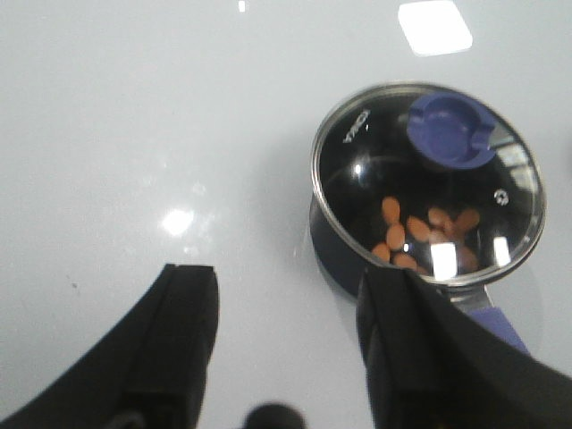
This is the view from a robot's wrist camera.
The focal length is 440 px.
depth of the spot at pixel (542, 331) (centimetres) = 37
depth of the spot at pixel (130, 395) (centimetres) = 7
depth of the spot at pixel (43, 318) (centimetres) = 35
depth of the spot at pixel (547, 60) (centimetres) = 54
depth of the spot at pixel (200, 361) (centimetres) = 9
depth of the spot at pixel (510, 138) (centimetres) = 35
